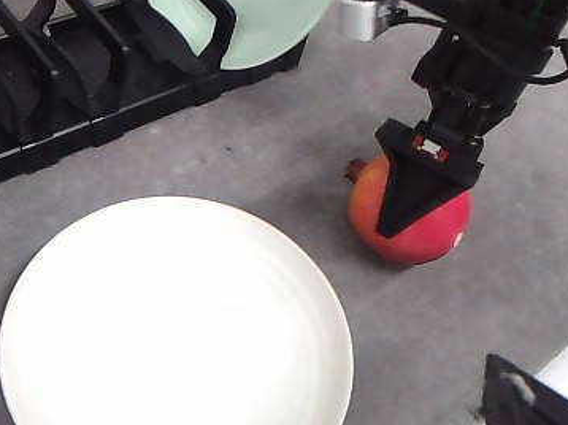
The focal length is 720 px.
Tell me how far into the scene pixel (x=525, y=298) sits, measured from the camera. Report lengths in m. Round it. 0.53 meters.
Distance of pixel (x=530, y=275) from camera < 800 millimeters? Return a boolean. True
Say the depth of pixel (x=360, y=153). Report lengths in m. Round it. 0.58 meters.
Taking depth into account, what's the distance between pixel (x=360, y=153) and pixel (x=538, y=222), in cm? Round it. 15 centimeters.
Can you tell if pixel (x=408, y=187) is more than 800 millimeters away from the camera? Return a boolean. False
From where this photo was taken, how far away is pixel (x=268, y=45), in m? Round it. 0.54 meters.
